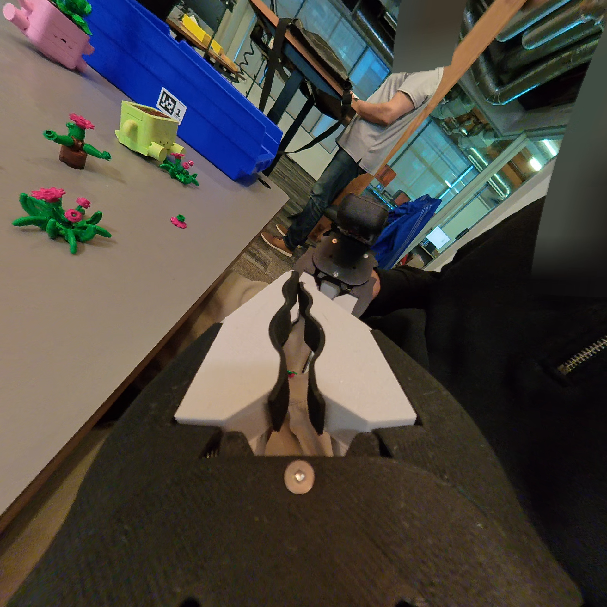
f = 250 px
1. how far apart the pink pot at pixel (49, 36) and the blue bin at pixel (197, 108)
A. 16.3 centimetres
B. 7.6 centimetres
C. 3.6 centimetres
A
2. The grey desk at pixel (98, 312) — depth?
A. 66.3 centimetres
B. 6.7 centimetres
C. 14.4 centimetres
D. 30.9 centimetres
C
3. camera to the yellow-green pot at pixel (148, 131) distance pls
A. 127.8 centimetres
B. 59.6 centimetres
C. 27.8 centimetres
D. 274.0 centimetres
C
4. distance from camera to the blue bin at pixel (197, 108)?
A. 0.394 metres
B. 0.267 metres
A
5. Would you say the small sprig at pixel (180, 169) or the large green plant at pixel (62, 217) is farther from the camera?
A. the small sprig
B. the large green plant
A
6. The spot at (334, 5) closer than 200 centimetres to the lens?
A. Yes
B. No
B
